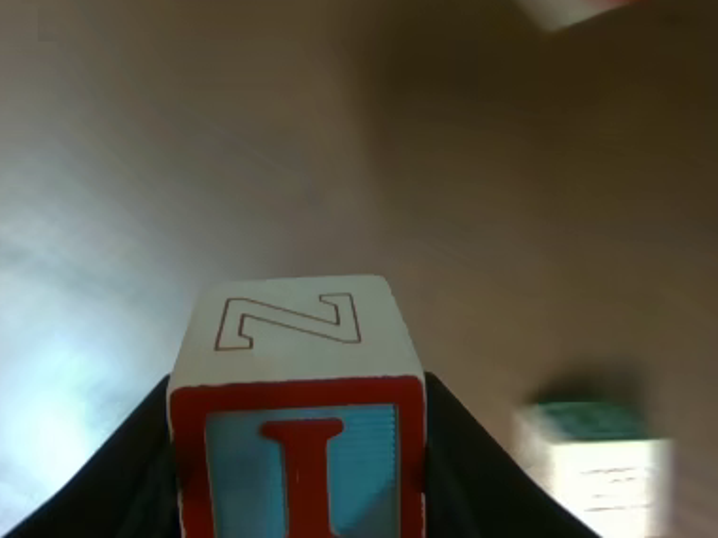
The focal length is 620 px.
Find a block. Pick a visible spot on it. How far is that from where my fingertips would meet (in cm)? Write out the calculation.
Where the fingertips would meet: pixel (289, 420), depth ≈ 9.5 cm
Block: pixel (293, 389), depth ≈ 7.5 cm
Ahead = object depth − fingertip depth = 7.5 − 9.5 = -2.0 cm
Right of the fingertips ≈ 0.1 cm
Down from the fingertips ≈ -1.1 cm
Straight-line distance = √(ahead² + right² + down²) = √((-2.0)² + 0.1² + (-1.1)²) = 2.3 cm
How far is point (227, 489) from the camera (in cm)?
7.6
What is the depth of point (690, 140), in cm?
20.3
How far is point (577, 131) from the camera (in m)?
0.202
